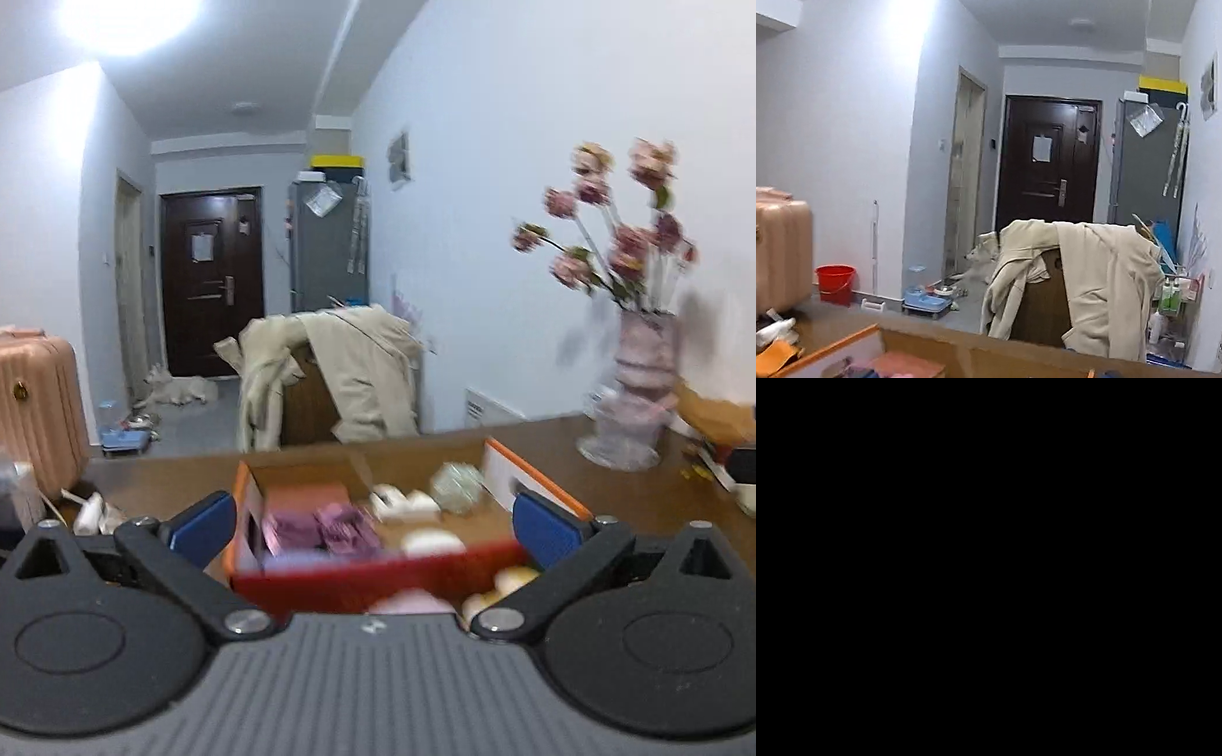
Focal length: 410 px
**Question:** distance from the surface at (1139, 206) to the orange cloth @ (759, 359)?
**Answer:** 2.86 meters

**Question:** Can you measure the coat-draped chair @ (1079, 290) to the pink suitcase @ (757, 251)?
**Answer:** 0.89 meters

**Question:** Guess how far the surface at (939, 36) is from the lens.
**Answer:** 3.26 meters

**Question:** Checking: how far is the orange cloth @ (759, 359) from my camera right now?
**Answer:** 0.54 meters

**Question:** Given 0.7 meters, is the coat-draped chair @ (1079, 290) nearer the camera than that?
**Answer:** no

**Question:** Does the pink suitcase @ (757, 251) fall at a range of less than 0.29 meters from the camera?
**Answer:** no

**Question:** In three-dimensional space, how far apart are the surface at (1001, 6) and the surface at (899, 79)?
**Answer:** 1.35 meters

